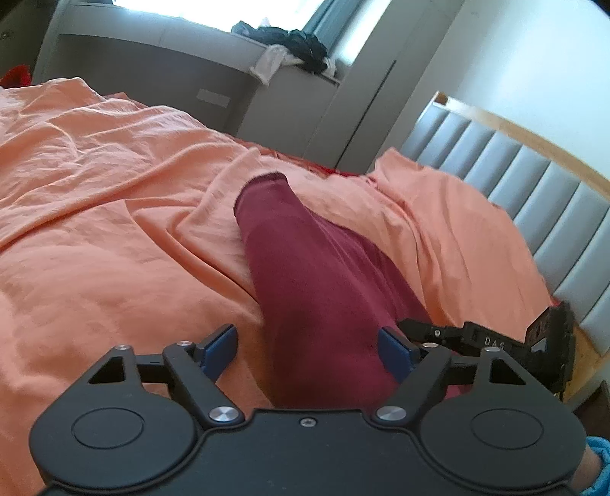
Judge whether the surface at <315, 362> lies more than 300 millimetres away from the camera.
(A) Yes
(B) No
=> B
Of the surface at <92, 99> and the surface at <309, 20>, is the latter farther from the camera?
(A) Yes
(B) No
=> A
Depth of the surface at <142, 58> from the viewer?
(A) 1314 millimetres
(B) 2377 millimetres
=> A
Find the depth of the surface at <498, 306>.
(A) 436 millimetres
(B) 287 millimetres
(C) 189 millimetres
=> A
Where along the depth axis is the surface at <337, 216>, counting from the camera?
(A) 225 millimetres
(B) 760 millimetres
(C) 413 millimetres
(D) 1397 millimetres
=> C
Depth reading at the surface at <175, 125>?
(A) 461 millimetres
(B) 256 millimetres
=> A
